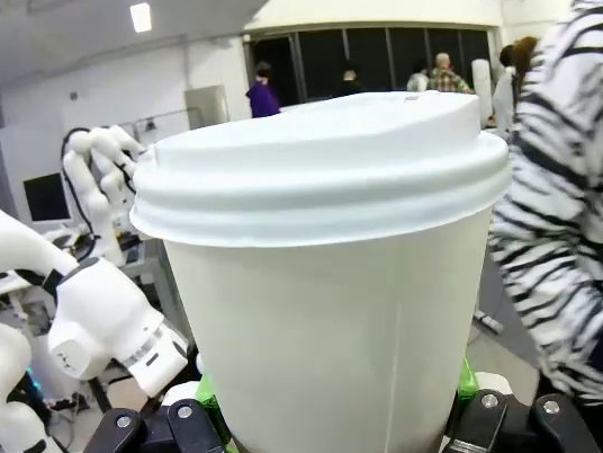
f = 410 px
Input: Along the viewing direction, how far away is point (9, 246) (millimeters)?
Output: Somewhere near 497 millimeters.
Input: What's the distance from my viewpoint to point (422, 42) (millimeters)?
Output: It's about 6694 millimeters away.
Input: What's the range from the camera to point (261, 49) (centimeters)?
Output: The camera is 607.1 centimeters from point (261, 49).
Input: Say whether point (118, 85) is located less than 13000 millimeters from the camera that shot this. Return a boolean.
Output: True
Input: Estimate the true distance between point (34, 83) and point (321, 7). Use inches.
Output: ~184.8 inches
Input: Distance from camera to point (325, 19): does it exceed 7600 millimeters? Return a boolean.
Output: False
